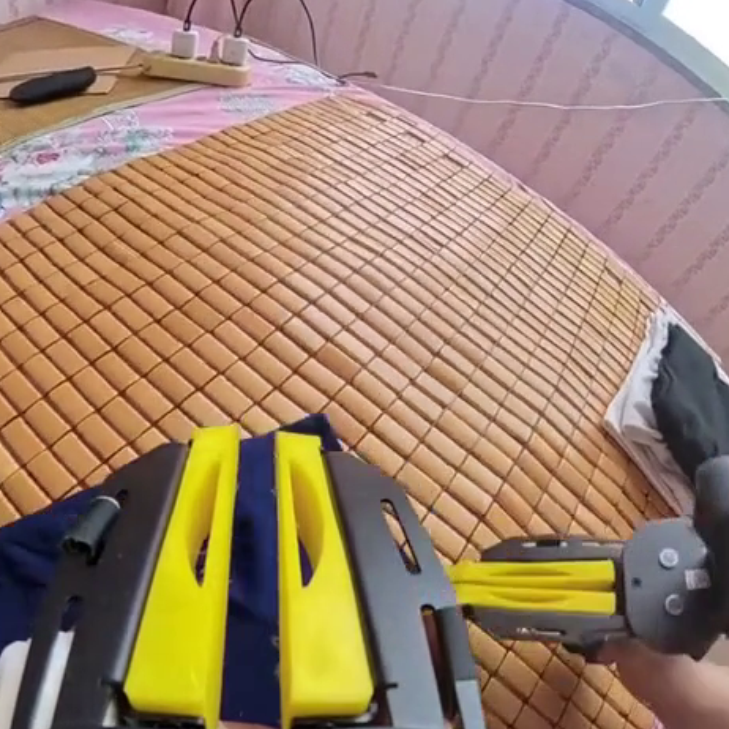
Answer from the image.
- distance camera point [392, 295]
- It's about 51.2 centimeters away.
- distance camera point [336, 412]
- It's about 39.4 centimeters away.
- distance camera point [532, 164]
- It's about 131.3 centimeters away.
- distance camera point [502, 136]
- It's about 131.9 centimeters away.
- distance camera point [428, 595]
- It's about 7.6 centimeters away.
